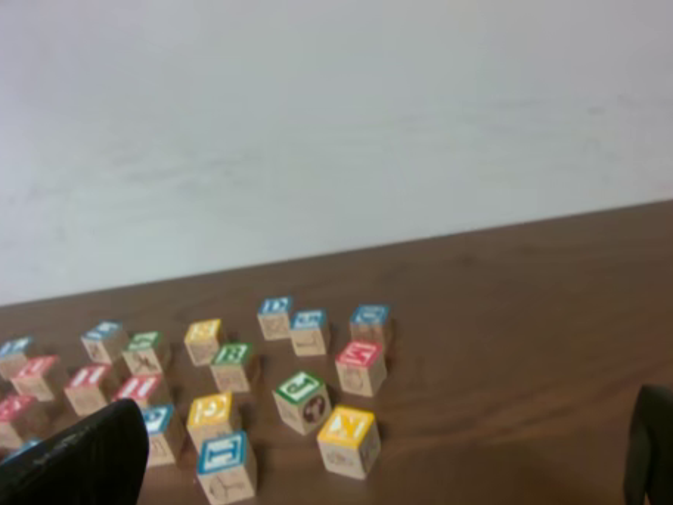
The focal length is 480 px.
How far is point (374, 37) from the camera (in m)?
0.530
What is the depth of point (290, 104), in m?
0.558
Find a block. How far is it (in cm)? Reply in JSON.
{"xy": [347, 440], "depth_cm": 30.3}
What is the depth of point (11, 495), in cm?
6.3
